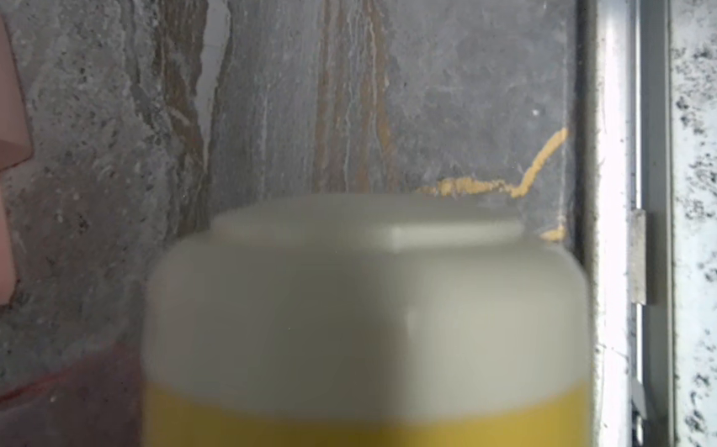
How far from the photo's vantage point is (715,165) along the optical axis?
0.442 ft

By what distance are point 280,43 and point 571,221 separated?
0.08 meters

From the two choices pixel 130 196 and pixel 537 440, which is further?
pixel 130 196

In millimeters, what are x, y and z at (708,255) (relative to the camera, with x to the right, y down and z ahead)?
(83, 6, 135)

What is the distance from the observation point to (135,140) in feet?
0.47

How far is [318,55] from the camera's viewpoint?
5.53 inches

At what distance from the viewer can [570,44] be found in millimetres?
137

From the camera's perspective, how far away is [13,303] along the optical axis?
0.475 feet

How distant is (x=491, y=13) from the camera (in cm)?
13.8

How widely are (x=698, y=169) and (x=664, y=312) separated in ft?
0.11

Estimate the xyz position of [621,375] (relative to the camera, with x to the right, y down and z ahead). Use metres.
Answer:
(0.061, 0.032, 0.136)

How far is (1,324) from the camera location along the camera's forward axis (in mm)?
145

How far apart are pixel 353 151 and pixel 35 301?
8.5cm

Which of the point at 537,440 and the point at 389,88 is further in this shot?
the point at 389,88

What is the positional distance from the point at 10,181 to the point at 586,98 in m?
0.15

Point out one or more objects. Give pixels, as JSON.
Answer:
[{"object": "yellow sharpener", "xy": [361, 398]}]

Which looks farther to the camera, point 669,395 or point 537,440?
point 669,395

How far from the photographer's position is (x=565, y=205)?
0.14m
